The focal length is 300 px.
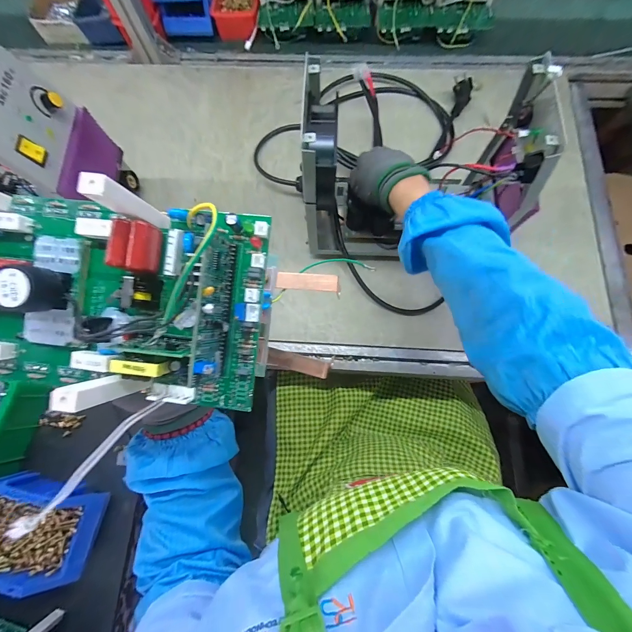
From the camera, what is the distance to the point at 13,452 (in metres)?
0.425

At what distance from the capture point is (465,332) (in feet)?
1.044

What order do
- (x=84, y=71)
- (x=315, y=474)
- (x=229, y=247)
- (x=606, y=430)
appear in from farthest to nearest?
(x=84, y=71) → (x=315, y=474) → (x=606, y=430) → (x=229, y=247)

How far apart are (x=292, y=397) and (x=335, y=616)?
37.8cm

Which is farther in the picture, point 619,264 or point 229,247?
point 619,264

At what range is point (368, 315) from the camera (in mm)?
505

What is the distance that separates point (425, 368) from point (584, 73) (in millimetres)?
727

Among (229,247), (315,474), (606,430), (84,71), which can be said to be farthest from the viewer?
(84,71)

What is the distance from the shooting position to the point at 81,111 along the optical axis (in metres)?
0.440

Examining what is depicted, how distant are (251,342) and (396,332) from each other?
1.185 feet

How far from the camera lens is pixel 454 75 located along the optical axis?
0.579m

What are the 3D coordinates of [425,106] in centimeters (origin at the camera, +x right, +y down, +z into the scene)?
(21.8, -41.5, 58.9)

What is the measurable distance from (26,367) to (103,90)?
0.706 metres

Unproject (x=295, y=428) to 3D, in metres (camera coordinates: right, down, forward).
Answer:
(-0.038, 0.207, 0.546)

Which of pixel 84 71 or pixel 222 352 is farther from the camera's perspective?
pixel 84 71

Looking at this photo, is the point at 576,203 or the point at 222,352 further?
the point at 576,203

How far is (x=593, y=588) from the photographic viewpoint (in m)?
0.162

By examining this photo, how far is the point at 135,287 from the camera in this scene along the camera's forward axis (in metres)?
0.163

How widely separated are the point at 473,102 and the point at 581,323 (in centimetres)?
57.3

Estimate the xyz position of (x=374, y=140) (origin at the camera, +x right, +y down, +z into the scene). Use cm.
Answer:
(10.3, -31.1, 52.4)

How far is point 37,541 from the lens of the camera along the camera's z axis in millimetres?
382

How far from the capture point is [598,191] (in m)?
0.549

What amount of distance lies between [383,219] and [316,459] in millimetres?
417
